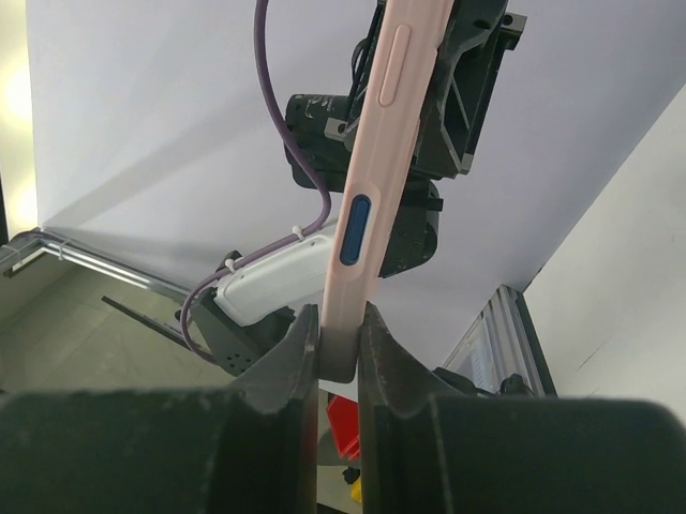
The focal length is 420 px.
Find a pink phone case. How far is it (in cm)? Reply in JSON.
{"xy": [413, 26], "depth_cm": 9.1}
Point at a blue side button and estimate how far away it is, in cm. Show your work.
Location: (360, 206)
Endpoints: (347, 264), (363, 195)
Size in pixels = √((363 − 347)² + (264 − 195)²) = 71 px
Actual size ≈ 1.9 cm
Depth = focal length × actual size ÷ size in pixels = 420 × 1.9 ÷ 71 = 11.2 cm
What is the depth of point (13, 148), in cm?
205.9
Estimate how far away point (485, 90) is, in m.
0.220
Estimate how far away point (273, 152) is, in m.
0.704
